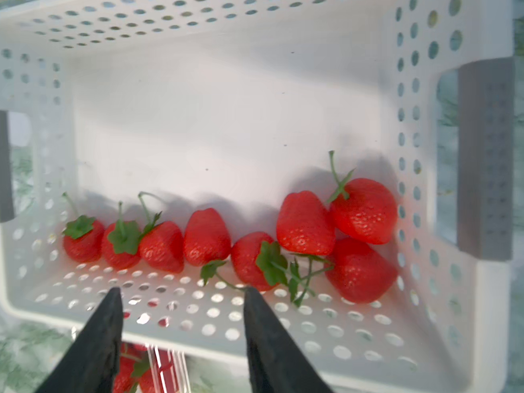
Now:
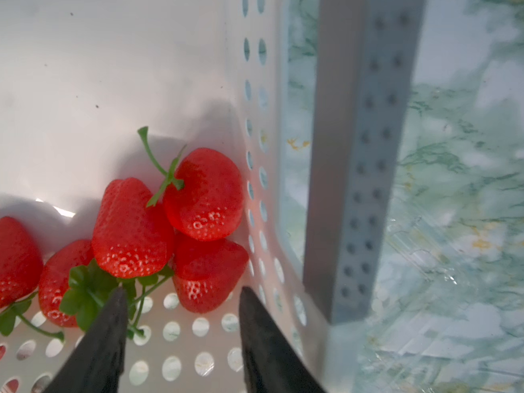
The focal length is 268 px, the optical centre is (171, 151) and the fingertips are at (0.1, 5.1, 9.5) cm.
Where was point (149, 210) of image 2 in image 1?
[321, 211]
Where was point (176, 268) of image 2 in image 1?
[336, 262]
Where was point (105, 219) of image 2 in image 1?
[288, 212]
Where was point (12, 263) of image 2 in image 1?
[217, 234]
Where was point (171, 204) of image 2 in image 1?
[338, 209]
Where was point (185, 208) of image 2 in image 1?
[350, 212]
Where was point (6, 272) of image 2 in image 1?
[214, 238]
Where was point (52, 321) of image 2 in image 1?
[242, 276]
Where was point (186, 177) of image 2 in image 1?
[351, 193]
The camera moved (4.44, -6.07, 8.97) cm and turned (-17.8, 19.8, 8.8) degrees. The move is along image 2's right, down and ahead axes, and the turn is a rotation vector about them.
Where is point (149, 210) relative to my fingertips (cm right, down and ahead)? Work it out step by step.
Match in image 1: (321, 211)
Lens distortion: small
Corrected for the turn = (321, 211) rotated by (17.8, -19.8, -8.8) degrees = (215, 110)
Shift in y = 110 − 210 = -100 px
Pixels from centre = 110 − 151 = -41 px
Depth = (focal length × move down − pixels from centre × move ahead) / shift = (268 × (-6.07) − (-41) × 8.97) / (-100) = (-1626.76 − (-367.77)) / (-100) = -1258.99 / (-100) = 12.6 cm
Right of the camera ≈ -1.0 cm
Down from the camera ≈ 2.6 cm
Offset = (right, down, depth) − fingertips = (-1.0, 2.6, 12.6) − (0.1, 5.1, 9.5) = (-1.1, -2.5, 3.1) cm
Would closing now pinch that exact spot? no
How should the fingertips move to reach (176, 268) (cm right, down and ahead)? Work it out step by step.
Match in image 1: (336, 262)
Lens distortion: small
Corrected for the turn = (336, 262) rotated by (17.8, -19.8, -8.8) degrees = (227, 150)
Shift in y = 150 − 268 = -118 px
Pixels from centre = 150 − 151 = -1 px
Depth = (focal length × move down − pixels from centre × move ahead) / shift = (268 × (-6.07) − (-1) × 8.97) / (-118) = (-1626.76 − (-8.97)) / (-118) = -1617.79 / (-118) = 13.7 cm
Right of the camera ≈ 0.3 cm
Down from the camera ≈ 5.6 cm
Offset = (right, down, depth) − fingertips = (0.3, 5.6, 13.7) − (0.1, 5.1, 9.5) = (0.2, 0.5, 4.2) cm
Would closing now pinch that exact spot? no
